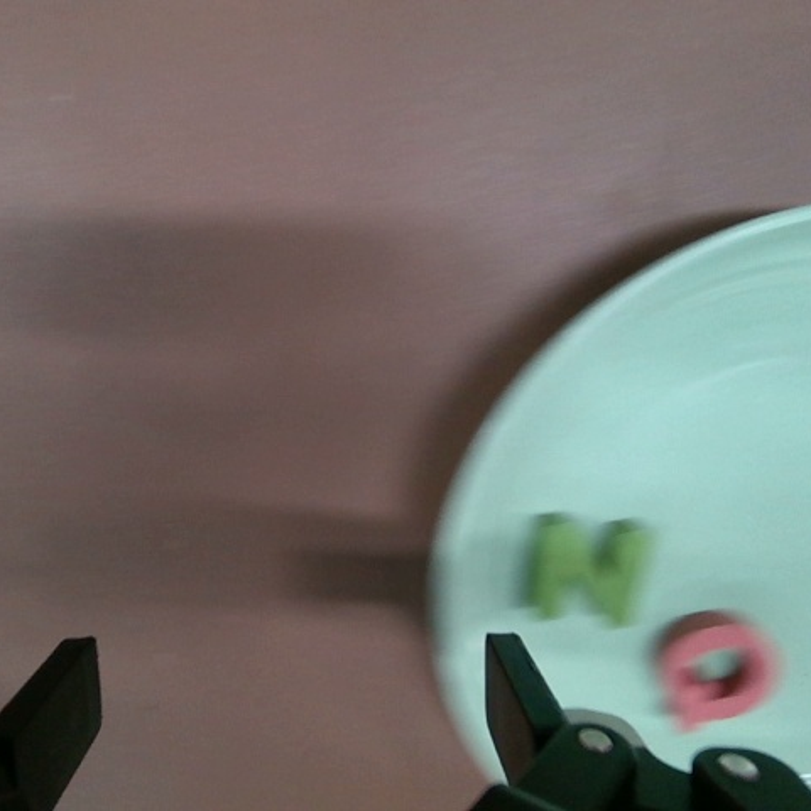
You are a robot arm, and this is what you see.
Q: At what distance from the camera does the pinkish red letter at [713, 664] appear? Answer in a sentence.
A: The depth is 0.195 m.
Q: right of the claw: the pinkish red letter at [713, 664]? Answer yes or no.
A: yes
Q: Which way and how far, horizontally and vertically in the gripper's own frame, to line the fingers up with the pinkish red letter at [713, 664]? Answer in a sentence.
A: It's 0.125 m to the right and 0.021 m down.
